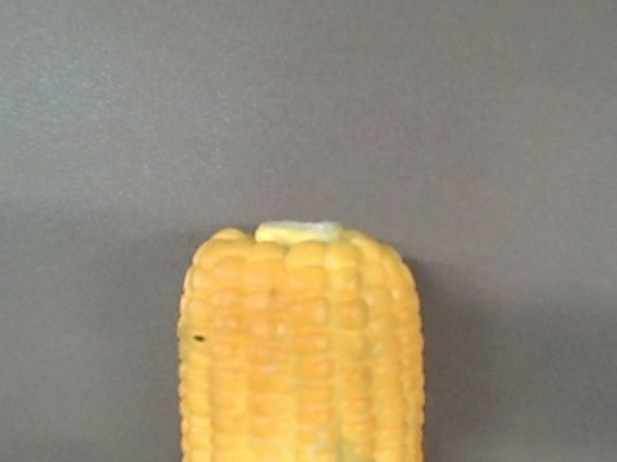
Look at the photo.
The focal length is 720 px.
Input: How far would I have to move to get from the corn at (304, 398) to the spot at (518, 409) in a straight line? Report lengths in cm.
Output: 7 cm
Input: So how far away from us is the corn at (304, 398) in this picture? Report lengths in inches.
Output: 5 in
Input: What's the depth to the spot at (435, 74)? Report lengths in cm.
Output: 17 cm
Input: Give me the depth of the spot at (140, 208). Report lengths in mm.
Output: 178 mm
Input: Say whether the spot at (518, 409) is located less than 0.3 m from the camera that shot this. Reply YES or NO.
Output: YES
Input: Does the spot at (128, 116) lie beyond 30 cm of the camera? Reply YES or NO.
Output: NO
